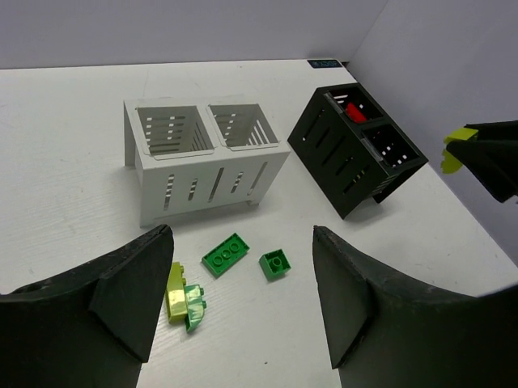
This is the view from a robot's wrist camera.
(1) Should a planner that only sees the right half of the picture be able to grasp the yellow-green lego @ (175,293)?
Solution: No.
(2) Ignoring the half of the frame that the yellow-green lego @ (175,293) is in, which half remains to look at, left or right?
Solution: Right.
